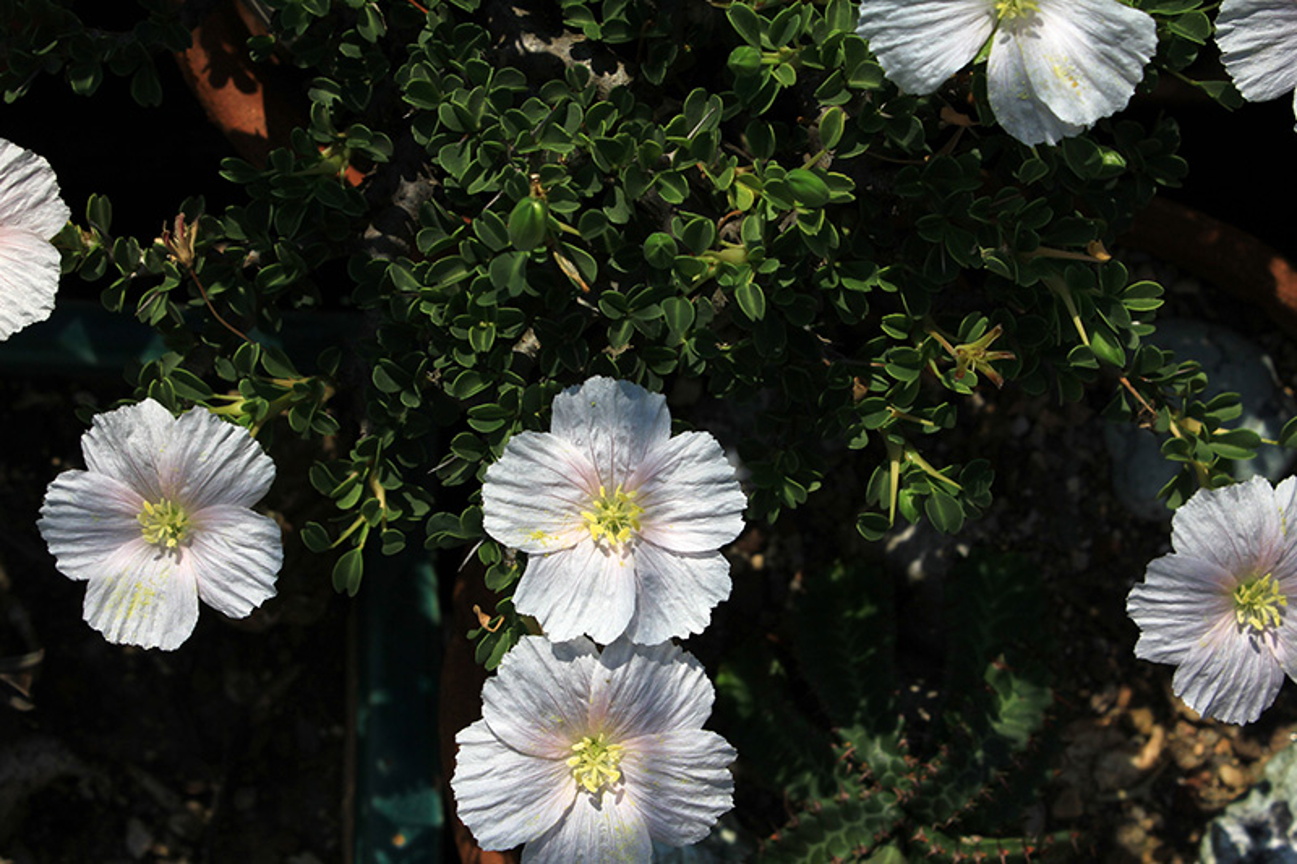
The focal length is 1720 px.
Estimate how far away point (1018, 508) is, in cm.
36.4
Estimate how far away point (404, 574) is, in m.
0.351
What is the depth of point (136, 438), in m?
0.261
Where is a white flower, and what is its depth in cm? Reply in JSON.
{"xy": [615, 517], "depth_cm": 25.8}
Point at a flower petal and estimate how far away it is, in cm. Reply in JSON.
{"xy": [506, 790], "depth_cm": 26.1}
